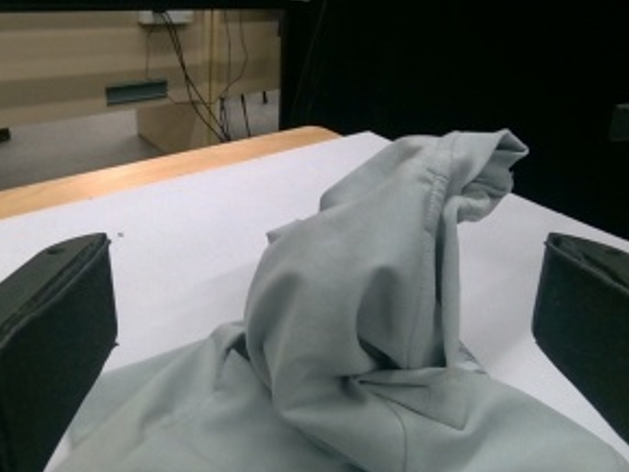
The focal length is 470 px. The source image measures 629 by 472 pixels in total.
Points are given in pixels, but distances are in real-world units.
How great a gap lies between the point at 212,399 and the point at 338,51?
1361mm

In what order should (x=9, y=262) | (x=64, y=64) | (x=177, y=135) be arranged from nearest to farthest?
(x=9, y=262) → (x=64, y=64) → (x=177, y=135)

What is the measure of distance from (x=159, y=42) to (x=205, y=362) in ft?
4.751

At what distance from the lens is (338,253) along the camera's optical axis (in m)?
0.200

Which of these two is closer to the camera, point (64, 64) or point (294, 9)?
point (64, 64)

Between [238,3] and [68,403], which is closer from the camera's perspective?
[68,403]

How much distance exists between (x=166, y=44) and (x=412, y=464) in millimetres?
1545

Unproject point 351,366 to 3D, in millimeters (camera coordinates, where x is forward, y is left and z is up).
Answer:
(203, -15, -55)

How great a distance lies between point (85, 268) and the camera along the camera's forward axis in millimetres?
76

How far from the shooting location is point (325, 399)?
0.684 feet

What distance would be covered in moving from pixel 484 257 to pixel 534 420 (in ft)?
0.681

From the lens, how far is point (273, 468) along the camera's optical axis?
8.76 inches

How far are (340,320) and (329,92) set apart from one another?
141.2cm

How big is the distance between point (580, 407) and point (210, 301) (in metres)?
0.237

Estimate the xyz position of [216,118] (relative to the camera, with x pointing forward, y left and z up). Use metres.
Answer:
(1.891, 0.401, 0.480)

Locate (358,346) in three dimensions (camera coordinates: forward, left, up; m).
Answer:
(0.203, -0.018, -0.047)

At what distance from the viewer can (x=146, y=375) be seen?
268 mm

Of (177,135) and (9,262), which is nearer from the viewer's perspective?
(9,262)

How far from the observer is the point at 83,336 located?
7.6 cm

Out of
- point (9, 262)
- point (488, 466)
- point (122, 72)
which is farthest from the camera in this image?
point (122, 72)

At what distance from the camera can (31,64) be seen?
1217 mm

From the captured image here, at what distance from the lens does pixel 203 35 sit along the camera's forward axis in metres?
1.572

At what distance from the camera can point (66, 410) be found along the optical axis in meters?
0.072
